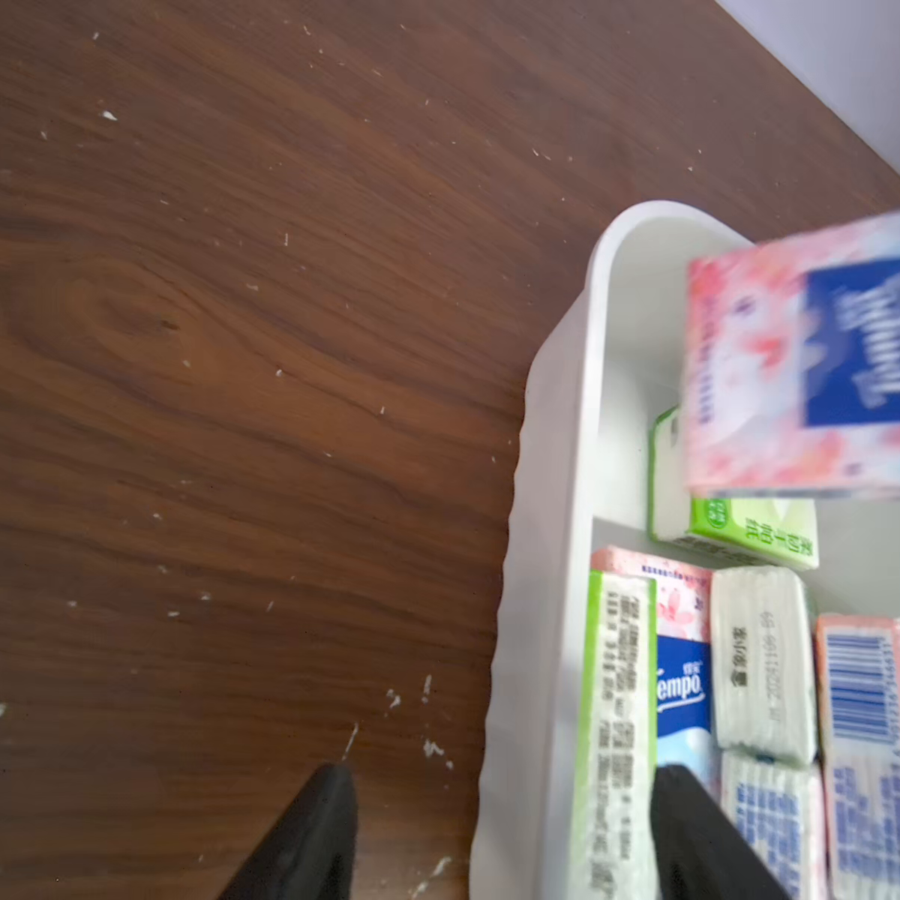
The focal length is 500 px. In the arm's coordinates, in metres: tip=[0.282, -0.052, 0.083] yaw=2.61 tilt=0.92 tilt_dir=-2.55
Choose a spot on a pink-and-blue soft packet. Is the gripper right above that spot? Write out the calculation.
Pink-and-blue soft packet: pixel (769, 373)
Spot straight below the gripper: (406, 737)
Gap right in the image ≈ 0.040 m
Gap up in the image ≈ 0.072 m
Image right, in the arm's axes = (cos(yaw), sin(yaw)) = (cos(2.61), sin(2.61)) = (-0.862, 0.507)
Image up, in the arm's axes = (-sin(yaw), cos(yaw)) = (-0.507, -0.862)
Move = gap right · image right + gap up · image up = 0.040 · (-0.862, 0.507) + 0.072 · (-0.507, -0.862) = (-0.071, -0.042) m
New position = tip + move = (0.282, -0.052) + (-0.071, -0.042) = (0.211, -0.094) m
Length of the move = √((-0.071)² + (-0.042)²) = 0.082 m
Lined up (within 0.02 m)? 0.082 ≥ 0.02, so no
